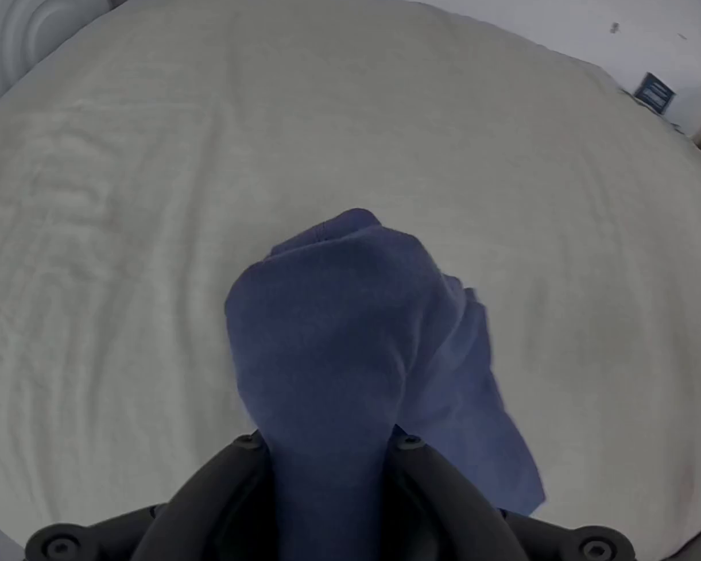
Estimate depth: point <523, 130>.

382 mm, roughly.

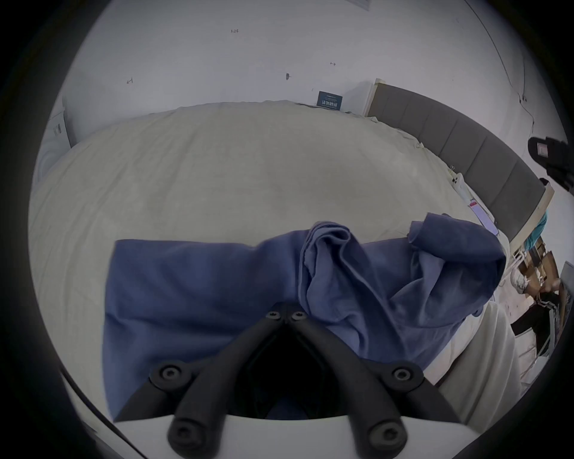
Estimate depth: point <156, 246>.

109 mm, roughly.

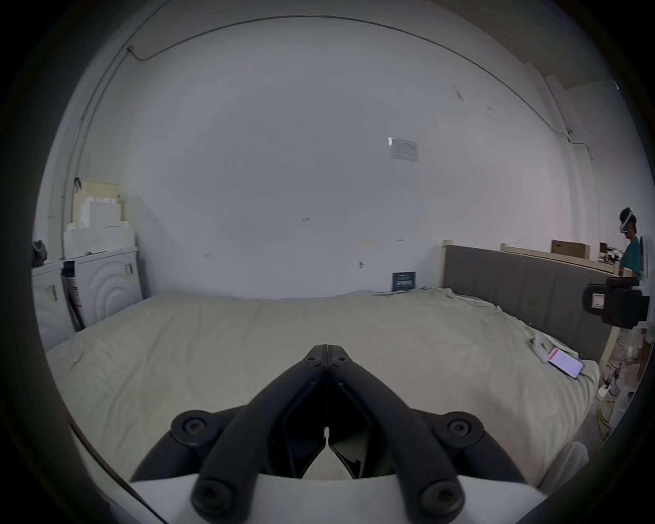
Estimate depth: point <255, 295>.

1169 mm, roughly.

